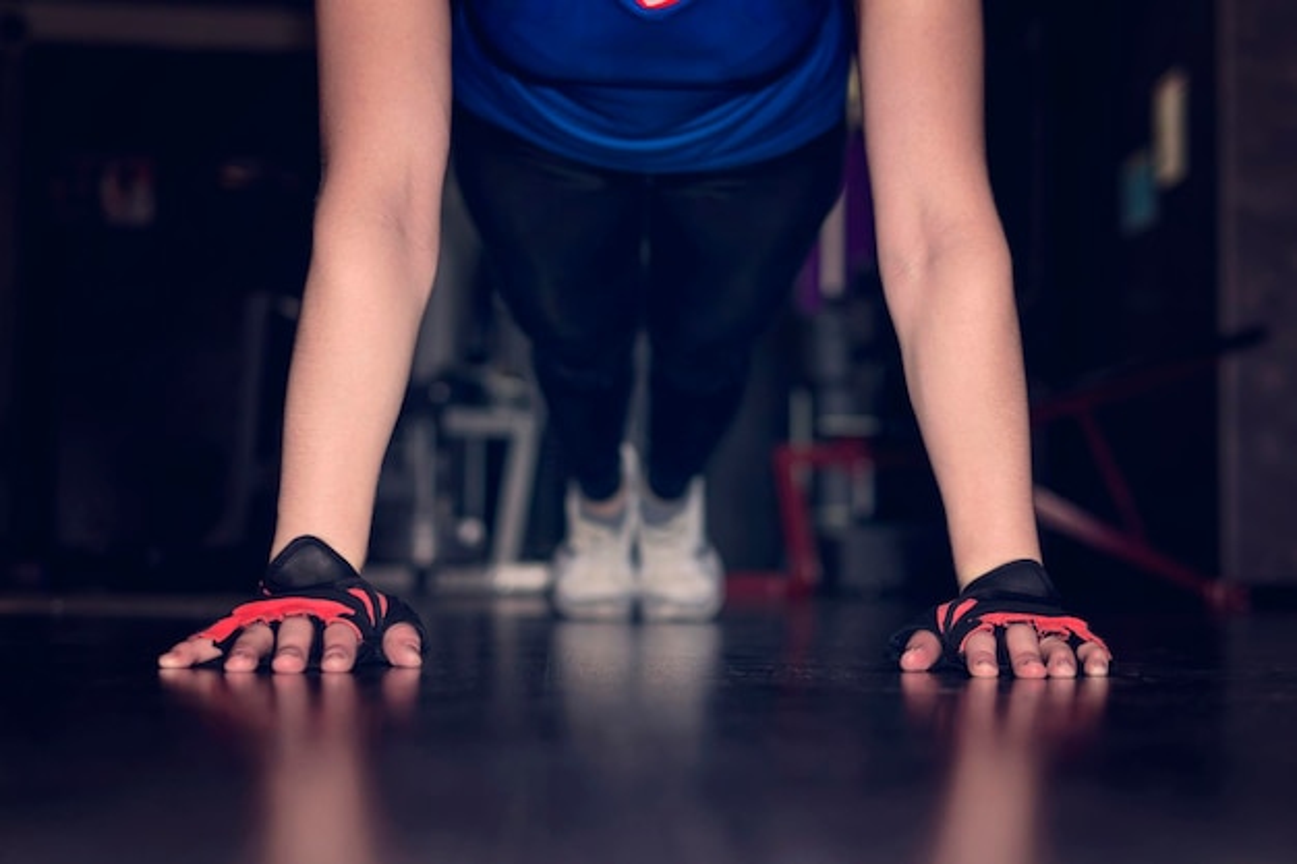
The distance between the lens and the black legging at (637, 284) is 2.0 meters.
The z-distance from the camera to the white sneaker at (597, 558) is 2.2 meters.
Straight-line distance, the black legging at (637, 284) to the white sneaker at (597, 558): 0.4 meters.
Between the surface at (705, 199) and the black fingerless glove at (320, 601), the nearer to the camera turns out to be the black fingerless glove at (320, 601).
